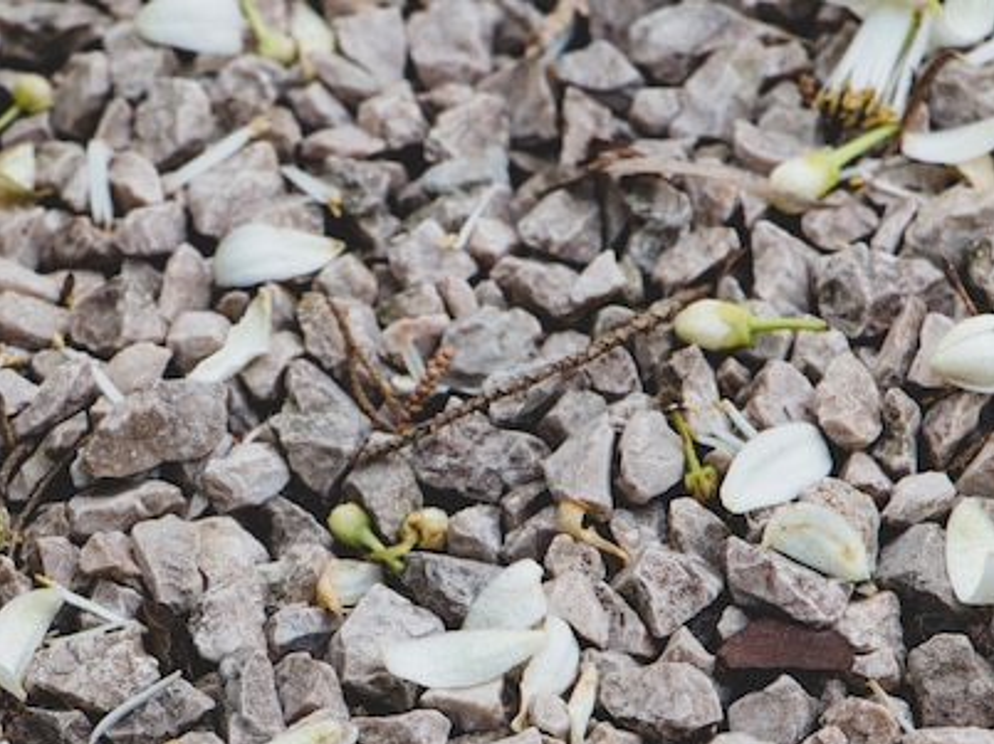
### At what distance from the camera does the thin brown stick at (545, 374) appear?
The depth is 40.5 cm.

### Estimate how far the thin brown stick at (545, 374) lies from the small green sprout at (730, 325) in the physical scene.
About 3.0 cm, straight-line.

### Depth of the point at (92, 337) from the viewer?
42.2 cm or so.

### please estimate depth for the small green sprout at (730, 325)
Approximately 40.7 cm.

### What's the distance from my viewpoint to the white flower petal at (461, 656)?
It's about 38.1 cm away.

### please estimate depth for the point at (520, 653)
It's 37.9 cm away.

